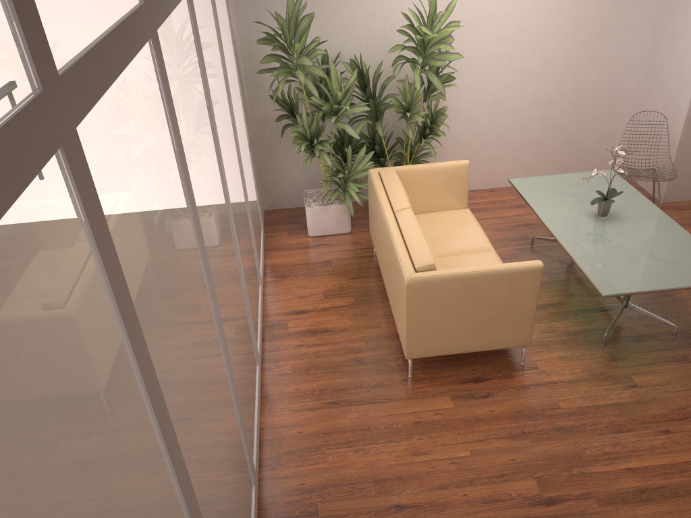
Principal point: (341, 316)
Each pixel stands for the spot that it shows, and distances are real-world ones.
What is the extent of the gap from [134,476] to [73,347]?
398 mm

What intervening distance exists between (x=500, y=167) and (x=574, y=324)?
2.48m

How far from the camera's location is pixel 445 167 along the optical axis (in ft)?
16.4

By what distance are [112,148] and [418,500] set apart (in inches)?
98.9

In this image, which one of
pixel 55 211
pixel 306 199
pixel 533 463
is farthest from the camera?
pixel 306 199

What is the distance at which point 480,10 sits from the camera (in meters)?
5.39

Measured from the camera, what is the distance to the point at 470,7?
5.37 m

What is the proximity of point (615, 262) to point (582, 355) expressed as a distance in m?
0.68

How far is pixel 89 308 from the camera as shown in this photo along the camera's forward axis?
1172 millimetres

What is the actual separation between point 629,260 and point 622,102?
278 cm

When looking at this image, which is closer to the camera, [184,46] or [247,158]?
[184,46]

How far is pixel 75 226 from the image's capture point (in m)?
1.15

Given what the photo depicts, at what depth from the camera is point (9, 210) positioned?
0.90m

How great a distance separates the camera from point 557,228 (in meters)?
4.48

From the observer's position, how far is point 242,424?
9.93 feet

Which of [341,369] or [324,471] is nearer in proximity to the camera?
[324,471]

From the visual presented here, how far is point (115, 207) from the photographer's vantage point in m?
1.40

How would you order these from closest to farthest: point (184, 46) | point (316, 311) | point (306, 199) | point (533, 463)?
1. point (184, 46)
2. point (533, 463)
3. point (316, 311)
4. point (306, 199)

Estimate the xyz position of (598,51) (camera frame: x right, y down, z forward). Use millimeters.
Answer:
(2468, -2540, 5700)

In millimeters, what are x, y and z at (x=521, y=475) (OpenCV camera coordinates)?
(1017, 895, 3352)

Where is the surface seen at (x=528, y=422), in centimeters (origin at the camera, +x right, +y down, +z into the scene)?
(116, 65, 367)

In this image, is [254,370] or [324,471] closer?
[324,471]

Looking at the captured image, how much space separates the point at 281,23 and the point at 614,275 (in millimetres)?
3233
